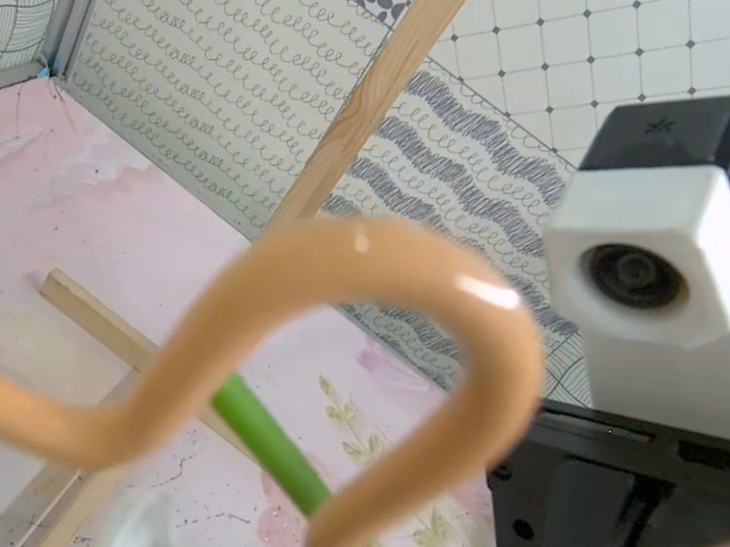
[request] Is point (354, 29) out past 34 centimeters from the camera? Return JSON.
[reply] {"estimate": true}
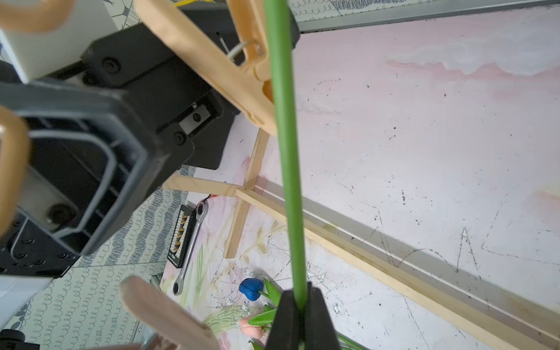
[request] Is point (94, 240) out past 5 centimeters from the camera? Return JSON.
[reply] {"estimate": true}
